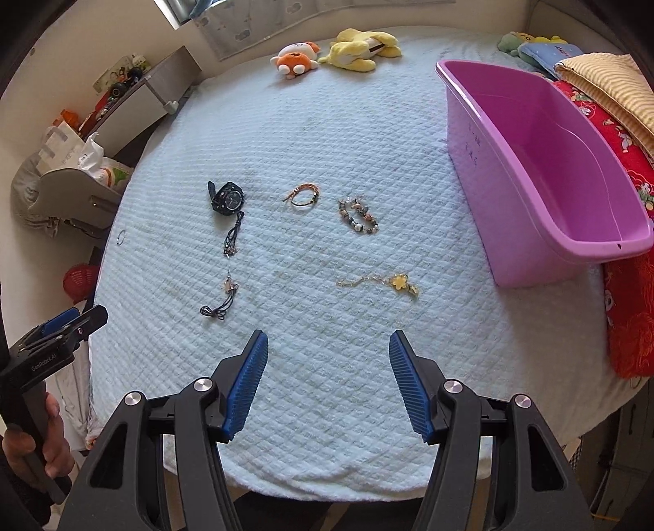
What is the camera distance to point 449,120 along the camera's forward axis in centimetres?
32.9

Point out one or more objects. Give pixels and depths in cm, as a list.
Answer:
- purple bin (531, 192): 15.3 cm

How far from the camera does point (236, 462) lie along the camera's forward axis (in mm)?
304

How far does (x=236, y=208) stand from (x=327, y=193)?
0.19 m

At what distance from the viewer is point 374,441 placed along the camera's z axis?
27.9 centimetres

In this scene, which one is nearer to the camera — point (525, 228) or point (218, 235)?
point (525, 228)

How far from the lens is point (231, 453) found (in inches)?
12.25

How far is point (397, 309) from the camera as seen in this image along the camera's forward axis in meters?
0.33

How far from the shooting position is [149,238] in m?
0.52

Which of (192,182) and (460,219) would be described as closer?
(460,219)

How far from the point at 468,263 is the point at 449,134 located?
0.778 feet

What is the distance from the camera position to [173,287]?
0.45 metres

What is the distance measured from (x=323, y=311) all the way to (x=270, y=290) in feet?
0.31

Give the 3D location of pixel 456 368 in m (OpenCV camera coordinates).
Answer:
(0.169, 0.119, 0.288)

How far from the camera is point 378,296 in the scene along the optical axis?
345 mm

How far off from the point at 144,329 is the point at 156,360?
85 mm

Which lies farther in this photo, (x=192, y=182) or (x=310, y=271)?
(x=192, y=182)

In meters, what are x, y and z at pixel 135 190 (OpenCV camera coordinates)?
(-0.663, -0.302, 0.631)
